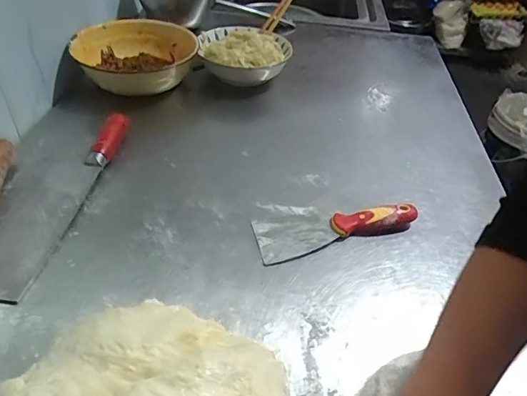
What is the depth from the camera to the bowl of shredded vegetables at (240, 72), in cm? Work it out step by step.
Edge pixels: (198, 53), (292, 53)
True size across the line of sight ≈ 17.7 cm
Apparent size = 292 − 198 = 94 px
Focal length ≈ 430 px
Depth = focal length × true size ÷ apparent size = 430 × 17.7 ÷ 94 = 81.0 cm
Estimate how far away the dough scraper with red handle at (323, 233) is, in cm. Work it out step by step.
Edge pixels: (258, 246), (413, 204)
True size across the line of sight ≈ 19.8 cm
Apparent size = √((413 − 258)² + (246 − 204)²) = 161 px
Depth = focal length × true size ÷ apparent size = 430 × 19.8 ÷ 161 = 52.9 cm
